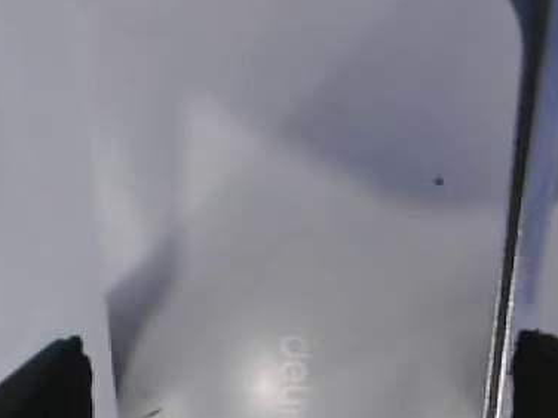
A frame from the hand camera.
Measured left/right from the fingertips, the eraser at (x=309, y=271) sits 0.2 cm to the right.
Aiming the end effector at the eraser at (x=309, y=271) requires, in the camera image, a move up.
The range from the camera to the eraser at (x=309, y=271) is 11.6 cm.
